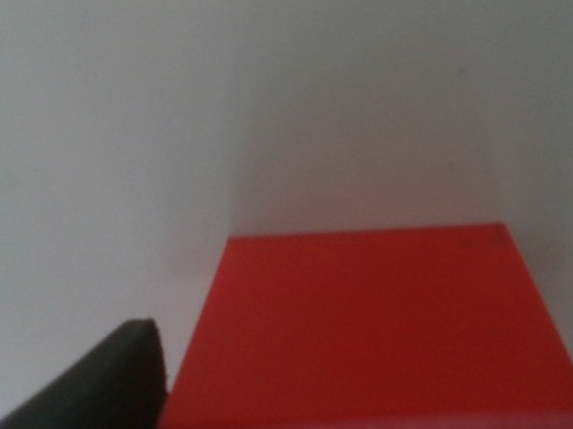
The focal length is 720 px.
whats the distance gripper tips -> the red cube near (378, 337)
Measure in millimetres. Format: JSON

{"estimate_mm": 12}

